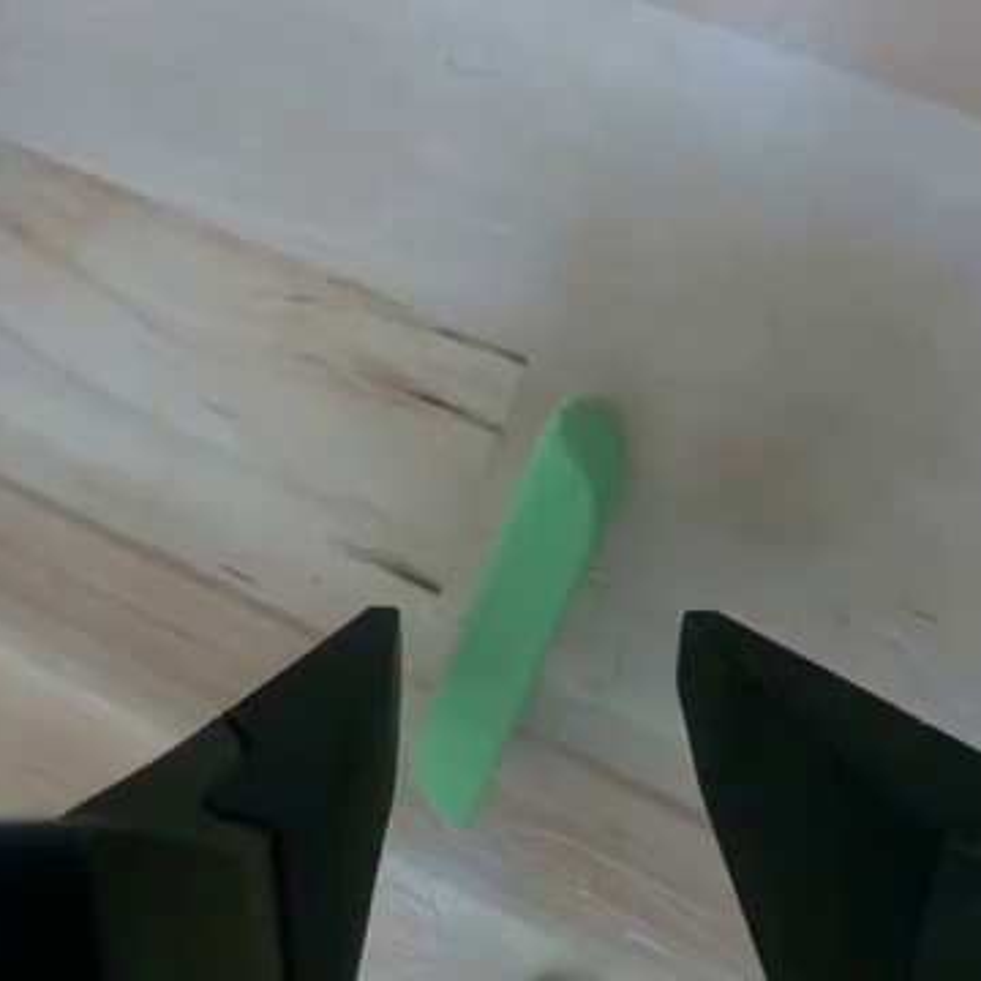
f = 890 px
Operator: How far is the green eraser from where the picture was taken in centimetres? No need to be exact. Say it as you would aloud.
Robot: twelve centimetres
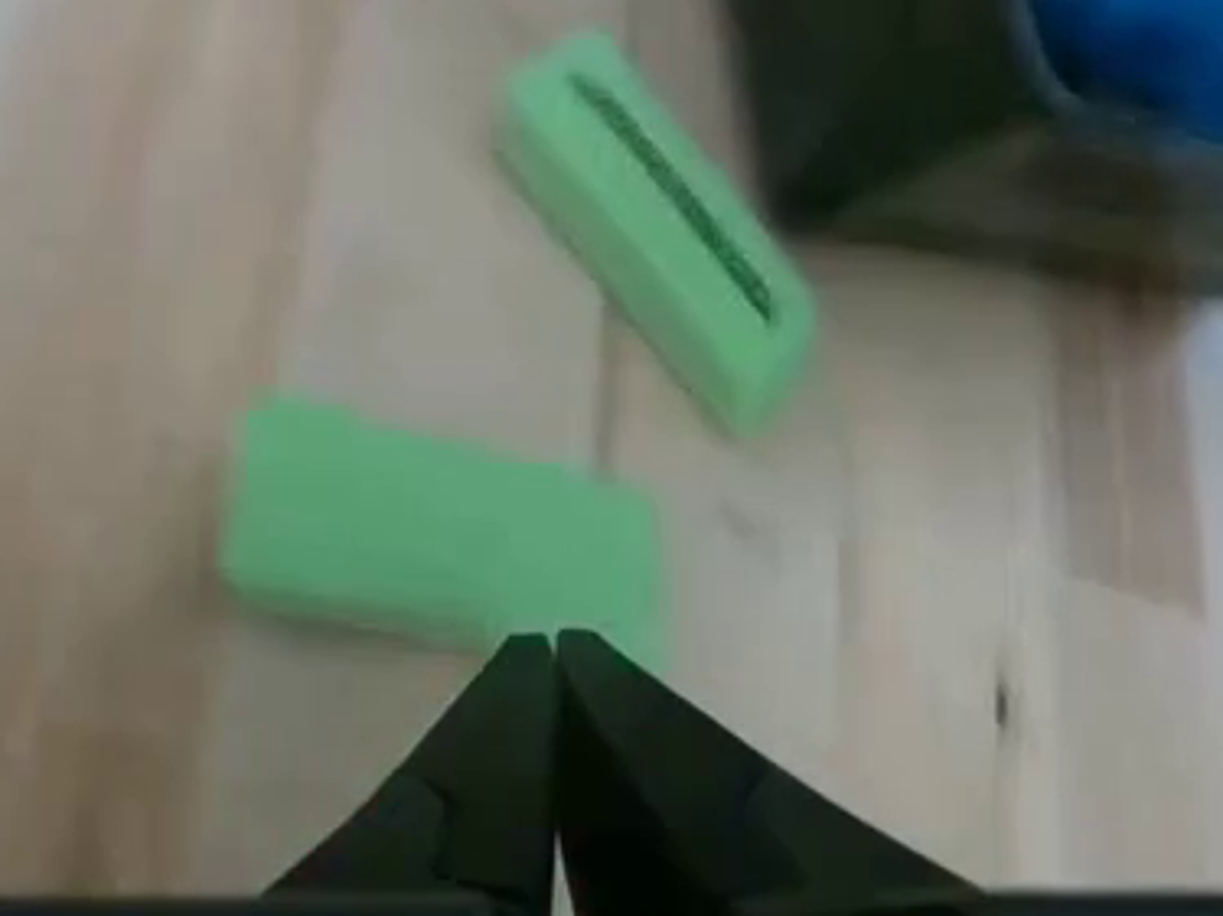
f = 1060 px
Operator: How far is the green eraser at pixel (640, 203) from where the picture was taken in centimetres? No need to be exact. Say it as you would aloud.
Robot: fourteen centimetres
